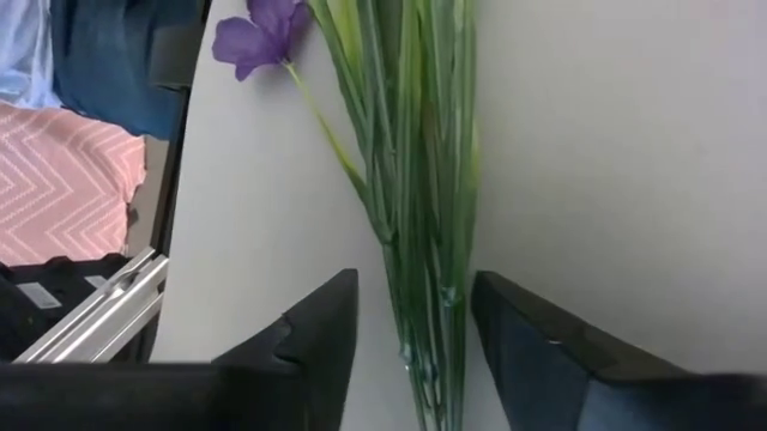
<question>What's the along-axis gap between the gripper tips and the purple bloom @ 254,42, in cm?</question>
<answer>Approximately 5.3 cm.</answer>
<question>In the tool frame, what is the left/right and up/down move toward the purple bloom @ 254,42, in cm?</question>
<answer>Left 5.7 cm, up 6.6 cm.</answer>
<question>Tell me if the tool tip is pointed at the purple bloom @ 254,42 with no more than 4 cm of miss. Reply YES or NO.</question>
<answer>NO</answer>
